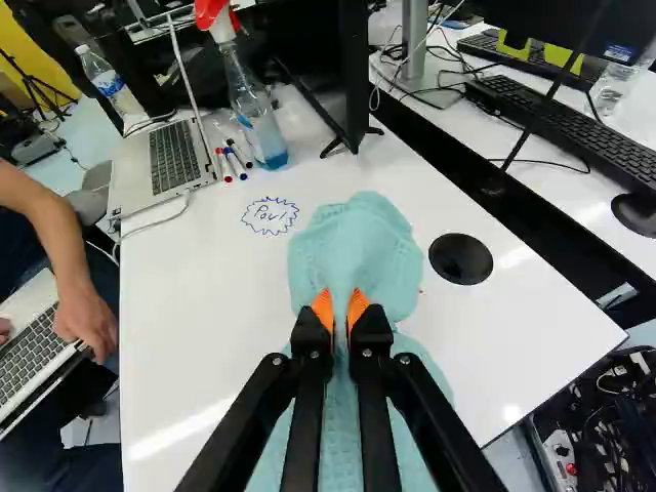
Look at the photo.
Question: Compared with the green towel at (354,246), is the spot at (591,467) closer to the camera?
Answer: No

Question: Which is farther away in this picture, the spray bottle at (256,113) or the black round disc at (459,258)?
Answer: The spray bottle

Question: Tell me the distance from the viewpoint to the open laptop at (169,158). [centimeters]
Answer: 57.2 centimeters

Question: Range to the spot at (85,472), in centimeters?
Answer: 56.0 centimeters

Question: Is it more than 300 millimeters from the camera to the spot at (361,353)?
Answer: No

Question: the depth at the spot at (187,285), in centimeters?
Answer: 39.4 centimeters

